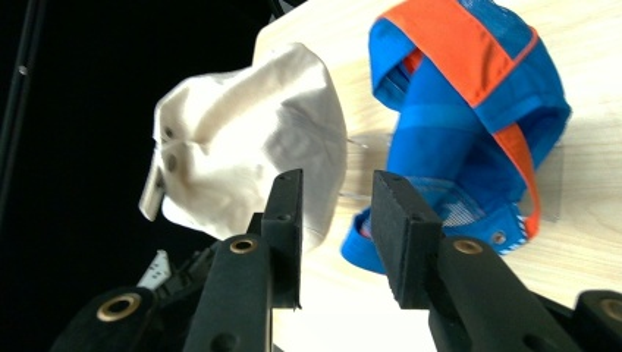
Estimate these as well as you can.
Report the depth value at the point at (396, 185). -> I'd say 9.4 centimeters.
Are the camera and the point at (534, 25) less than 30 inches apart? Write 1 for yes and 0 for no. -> 1
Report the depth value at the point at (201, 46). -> Somewhere near 136.2 centimeters.
